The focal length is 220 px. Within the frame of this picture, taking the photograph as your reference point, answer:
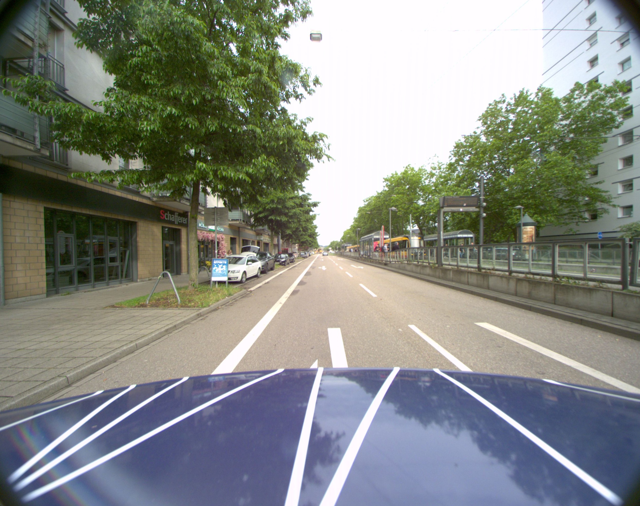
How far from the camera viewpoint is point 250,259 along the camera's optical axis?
1328 cm

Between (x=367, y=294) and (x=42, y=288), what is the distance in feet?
35.3

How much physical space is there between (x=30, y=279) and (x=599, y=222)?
159ft

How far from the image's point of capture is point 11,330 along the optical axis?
478 centimetres

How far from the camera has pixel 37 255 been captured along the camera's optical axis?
710 centimetres

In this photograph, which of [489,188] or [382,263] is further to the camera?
[489,188]

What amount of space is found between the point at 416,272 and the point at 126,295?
13305 millimetres

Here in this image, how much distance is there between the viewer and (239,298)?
338 inches

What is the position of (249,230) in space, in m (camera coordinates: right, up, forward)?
(-8.88, 3.06, 27.69)

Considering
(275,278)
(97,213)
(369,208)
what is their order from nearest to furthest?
(97,213)
(275,278)
(369,208)

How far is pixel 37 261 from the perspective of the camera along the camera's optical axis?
7095 mm

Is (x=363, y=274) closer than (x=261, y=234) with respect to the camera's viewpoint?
Yes

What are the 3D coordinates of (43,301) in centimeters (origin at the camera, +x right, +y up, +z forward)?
(-893, -147, 723)

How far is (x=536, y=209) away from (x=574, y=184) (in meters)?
4.01

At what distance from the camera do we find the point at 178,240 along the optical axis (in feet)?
47.0

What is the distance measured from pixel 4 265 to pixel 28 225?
1.30m

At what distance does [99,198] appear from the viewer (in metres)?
8.98

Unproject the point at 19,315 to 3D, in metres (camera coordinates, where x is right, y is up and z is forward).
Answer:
(-7.82, -1.56, 5.83)

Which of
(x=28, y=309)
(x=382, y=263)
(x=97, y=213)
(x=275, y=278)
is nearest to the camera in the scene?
(x=28, y=309)

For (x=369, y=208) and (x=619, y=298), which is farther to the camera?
(x=369, y=208)

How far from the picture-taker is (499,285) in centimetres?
663

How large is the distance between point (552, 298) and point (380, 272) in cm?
1075

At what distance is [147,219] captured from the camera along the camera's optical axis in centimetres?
1142
